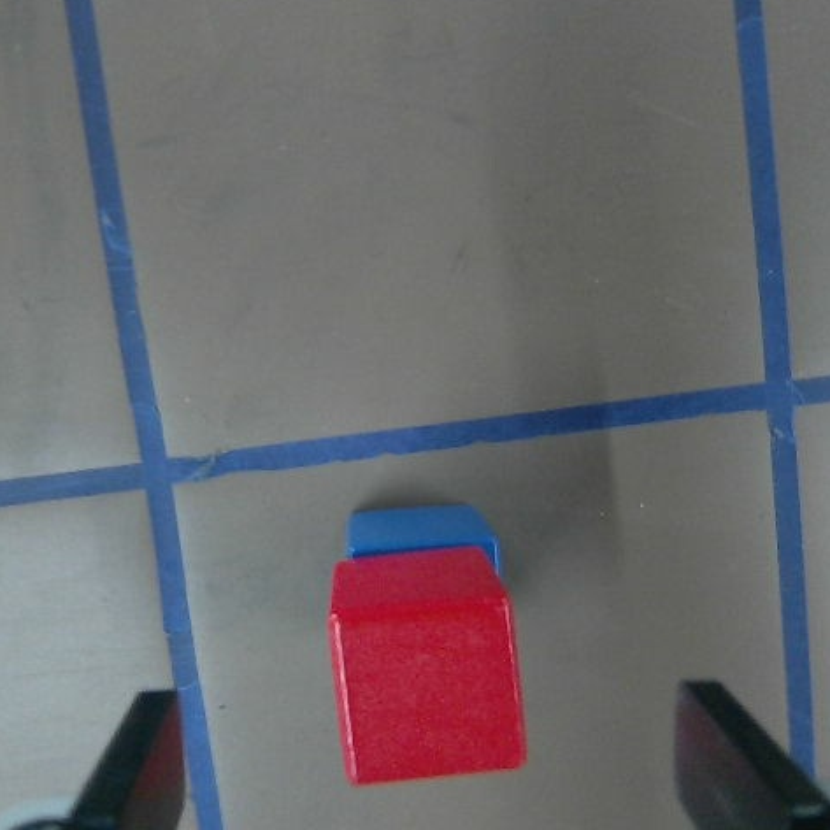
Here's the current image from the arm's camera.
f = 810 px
(1) What's the lateral misalignment of the blue block at x=385, y=530 relative to the jaws, in millimetres?
Solution: left: 5 millimeters
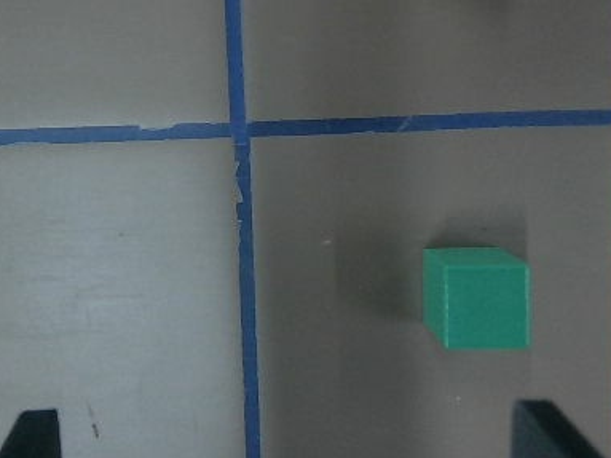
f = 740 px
(2) What's the lateral misalignment of the green block relative to the jaws?
1: right: 135 millimeters
2: left: 135 millimeters
Solution: 1
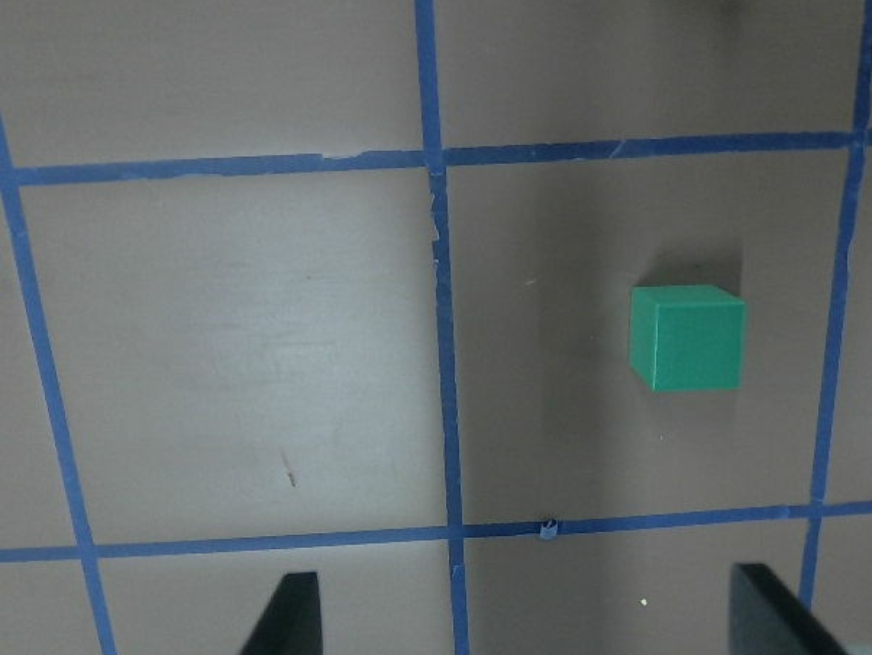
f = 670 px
(3) What's the lateral misalignment of the green block relative to the jaws?
1: left: 108 millimeters
2: right: 108 millimeters
Solution: 2
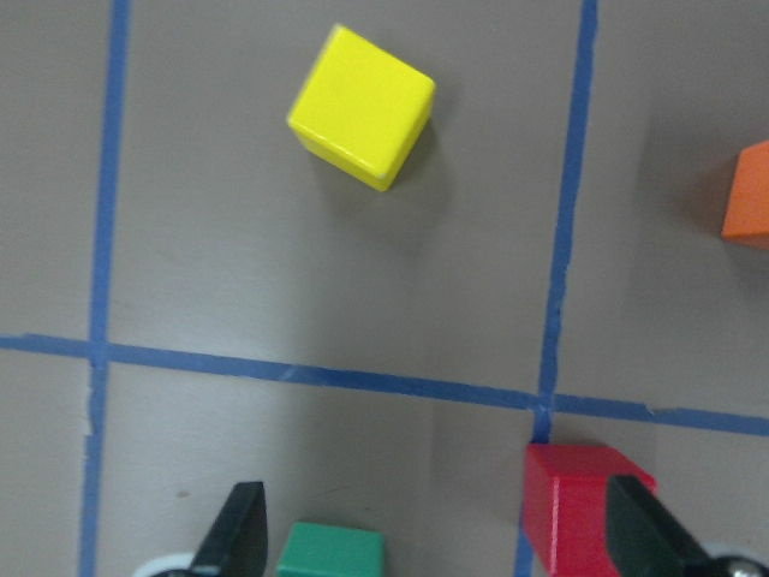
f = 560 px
(4) What's the lateral misalignment of the green block at x=319, y=549 relative to the jaws?
1: left: 48 millimeters
2: right: 48 millimeters
Solution: 1
